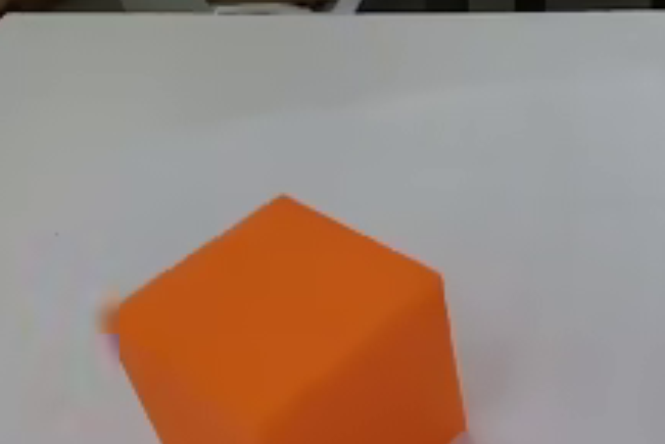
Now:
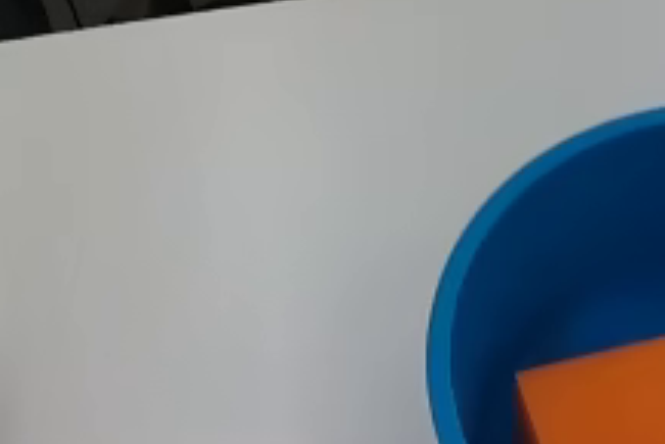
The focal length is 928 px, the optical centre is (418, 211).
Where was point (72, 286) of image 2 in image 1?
out of view
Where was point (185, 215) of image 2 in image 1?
out of view
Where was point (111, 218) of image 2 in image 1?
out of view
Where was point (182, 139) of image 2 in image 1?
out of view
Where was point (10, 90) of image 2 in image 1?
out of view
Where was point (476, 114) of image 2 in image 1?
out of view
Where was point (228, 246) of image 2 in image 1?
out of view
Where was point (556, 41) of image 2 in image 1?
out of view
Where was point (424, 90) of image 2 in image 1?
out of view
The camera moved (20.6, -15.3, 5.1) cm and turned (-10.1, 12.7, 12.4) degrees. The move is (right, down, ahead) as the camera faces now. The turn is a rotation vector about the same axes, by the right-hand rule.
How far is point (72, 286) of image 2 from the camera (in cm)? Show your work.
Same point in image 1: out of view, so can't triangulate
Estimated depth: about 40.7 cm
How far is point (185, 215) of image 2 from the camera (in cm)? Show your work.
Same point in image 1: out of view, so can't triangulate
Estimated depth: about 42.4 cm
